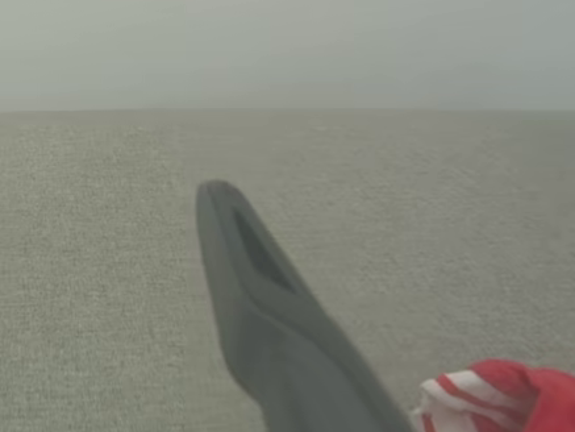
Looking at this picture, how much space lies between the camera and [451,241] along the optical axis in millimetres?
371

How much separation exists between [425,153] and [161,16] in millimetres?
301

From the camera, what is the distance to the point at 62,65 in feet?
2.011

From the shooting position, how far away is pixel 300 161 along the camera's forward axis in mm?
421

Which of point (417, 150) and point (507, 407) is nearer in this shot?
point (507, 407)

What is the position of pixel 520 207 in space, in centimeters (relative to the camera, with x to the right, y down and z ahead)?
(12.8, -0.7, 41.7)

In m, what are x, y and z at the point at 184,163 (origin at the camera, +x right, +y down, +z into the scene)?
(-0.061, -0.032, 0.393)

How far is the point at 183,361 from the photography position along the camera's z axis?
0.864 ft

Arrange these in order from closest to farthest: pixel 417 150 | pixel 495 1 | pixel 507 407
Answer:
pixel 507 407 → pixel 417 150 → pixel 495 1

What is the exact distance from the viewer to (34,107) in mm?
626

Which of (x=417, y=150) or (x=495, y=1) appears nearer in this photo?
(x=417, y=150)

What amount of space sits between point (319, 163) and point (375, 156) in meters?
0.044

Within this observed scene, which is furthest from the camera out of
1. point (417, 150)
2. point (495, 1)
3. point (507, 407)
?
point (495, 1)

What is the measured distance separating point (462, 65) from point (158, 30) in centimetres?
34.1

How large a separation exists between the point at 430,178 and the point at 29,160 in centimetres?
24.4

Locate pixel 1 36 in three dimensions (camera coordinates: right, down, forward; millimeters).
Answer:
(-271, -175, 576)

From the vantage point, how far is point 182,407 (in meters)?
0.246

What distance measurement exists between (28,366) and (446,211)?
9.85 inches

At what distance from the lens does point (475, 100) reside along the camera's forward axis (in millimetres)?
805

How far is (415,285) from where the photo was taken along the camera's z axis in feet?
1.099

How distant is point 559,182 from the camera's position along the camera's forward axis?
0.454 metres
